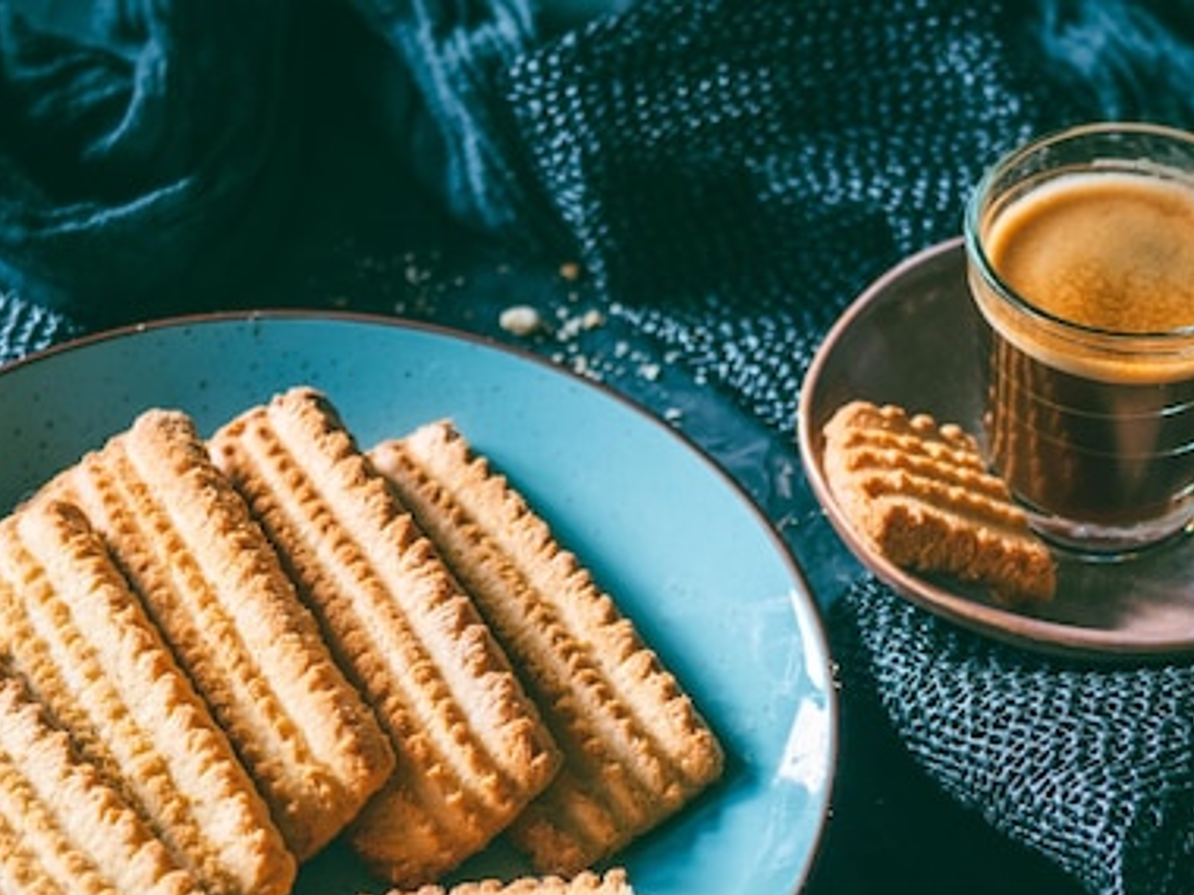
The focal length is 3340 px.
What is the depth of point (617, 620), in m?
0.616
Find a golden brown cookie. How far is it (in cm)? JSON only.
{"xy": [394, 642], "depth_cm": 60.2}
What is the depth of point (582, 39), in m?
0.679
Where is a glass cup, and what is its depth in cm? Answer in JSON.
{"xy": [1139, 325], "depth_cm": 62.2}
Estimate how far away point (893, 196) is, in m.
0.685
